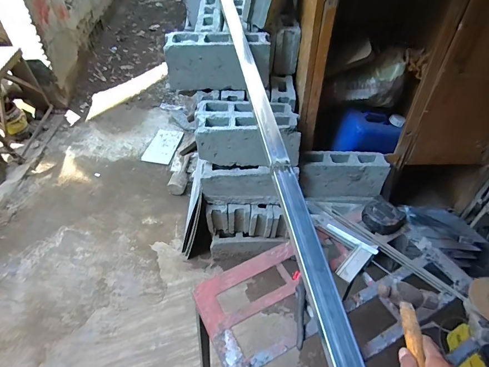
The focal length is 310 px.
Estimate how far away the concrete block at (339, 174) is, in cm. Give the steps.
Edge pixels: (299, 171), (390, 171)
Real size ≈ 39.8 cm
Size in the image = 390 - 299 = 91 px
Distance = focal length × real size / size in the image = 310 × 39.8 / 91 = 135.6 cm
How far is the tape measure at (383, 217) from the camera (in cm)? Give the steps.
Edge pixels: (364, 205), (398, 229)
Real size ≈ 9.9 cm
Size in the image = √((398 - 364)² + (229 - 205)²) = 42 px
Distance = focal length × real size / size in the image = 310 × 9.9 / 42 = 73.1 cm
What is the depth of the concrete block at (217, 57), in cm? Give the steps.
Edge pixels: (165, 60), (270, 60)
Real size ≈ 41.3 cm
Size in the image = 270 - 165 = 105 px
Distance = focal length × real size / size in the image = 310 × 41.3 / 105 = 121.9 cm
